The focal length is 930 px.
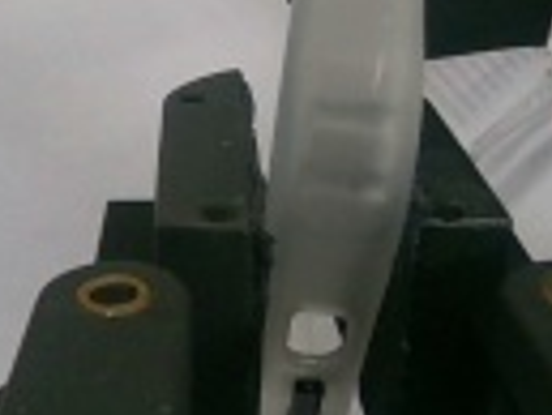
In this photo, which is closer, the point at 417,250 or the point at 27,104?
the point at 417,250

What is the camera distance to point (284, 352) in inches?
3.56

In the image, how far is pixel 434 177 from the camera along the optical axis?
8.7 centimetres

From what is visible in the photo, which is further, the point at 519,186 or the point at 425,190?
the point at 519,186

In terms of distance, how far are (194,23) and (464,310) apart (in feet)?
0.807

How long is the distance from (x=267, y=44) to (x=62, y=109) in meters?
0.086

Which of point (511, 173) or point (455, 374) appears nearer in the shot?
point (455, 374)

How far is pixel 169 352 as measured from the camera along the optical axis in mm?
69

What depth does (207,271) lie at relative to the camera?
0.270 ft

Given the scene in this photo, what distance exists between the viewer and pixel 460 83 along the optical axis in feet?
1.192

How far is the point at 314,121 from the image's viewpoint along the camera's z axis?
77 mm

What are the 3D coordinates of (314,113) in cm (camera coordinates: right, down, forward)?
(0.3, -0.8, 7.7)

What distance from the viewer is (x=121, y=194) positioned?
0.880 feet

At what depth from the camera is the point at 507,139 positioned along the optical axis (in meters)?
0.364

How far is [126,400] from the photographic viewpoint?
6.3 cm

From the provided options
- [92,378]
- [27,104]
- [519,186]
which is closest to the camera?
[92,378]

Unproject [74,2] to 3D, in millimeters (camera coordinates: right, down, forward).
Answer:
(-65, -66, 293)

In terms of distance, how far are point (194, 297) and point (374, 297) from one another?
0.053 feet

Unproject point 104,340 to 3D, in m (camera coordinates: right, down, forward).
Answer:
(-0.013, 0.010, 0.070)

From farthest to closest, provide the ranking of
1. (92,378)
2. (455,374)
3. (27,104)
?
(27,104) > (455,374) > (92,378)
